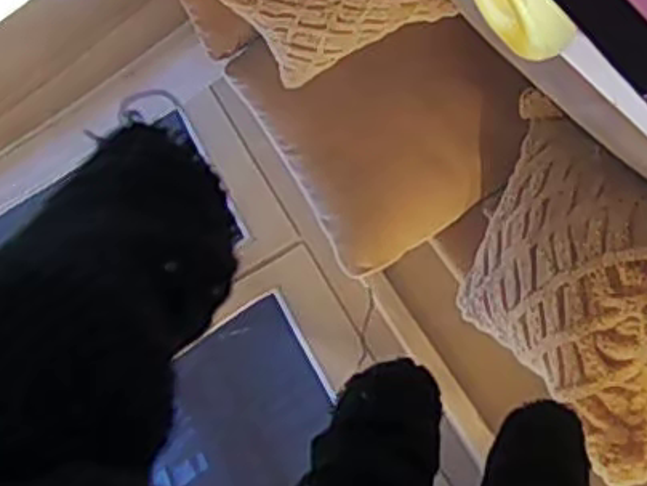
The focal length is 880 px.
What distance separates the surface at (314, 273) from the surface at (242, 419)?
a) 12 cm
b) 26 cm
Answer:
a)
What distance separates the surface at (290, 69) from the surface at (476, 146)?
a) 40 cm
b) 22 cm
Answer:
b)
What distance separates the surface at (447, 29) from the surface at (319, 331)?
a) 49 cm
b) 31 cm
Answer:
b)
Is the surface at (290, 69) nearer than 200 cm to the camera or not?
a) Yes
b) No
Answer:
a)
